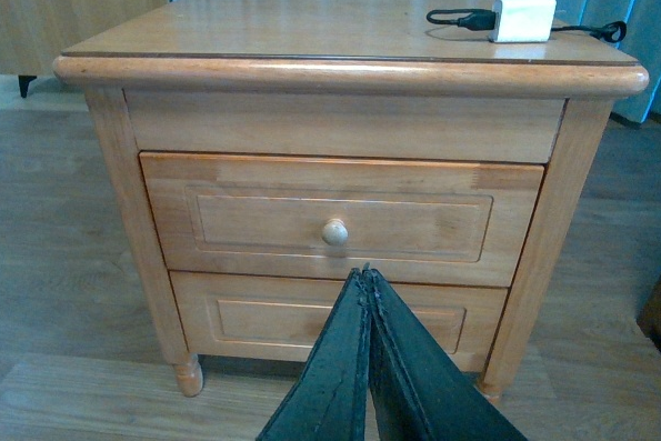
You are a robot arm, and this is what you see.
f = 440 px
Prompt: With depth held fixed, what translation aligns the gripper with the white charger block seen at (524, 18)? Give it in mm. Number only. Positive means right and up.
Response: 167, 2

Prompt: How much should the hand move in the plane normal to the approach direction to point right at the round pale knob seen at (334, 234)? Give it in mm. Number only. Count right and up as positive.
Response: 8, -185

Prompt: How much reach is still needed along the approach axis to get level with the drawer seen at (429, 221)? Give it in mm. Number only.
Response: 272

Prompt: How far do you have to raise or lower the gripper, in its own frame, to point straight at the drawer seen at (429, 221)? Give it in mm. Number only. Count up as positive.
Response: -178

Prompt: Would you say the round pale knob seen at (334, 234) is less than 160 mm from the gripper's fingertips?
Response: nope

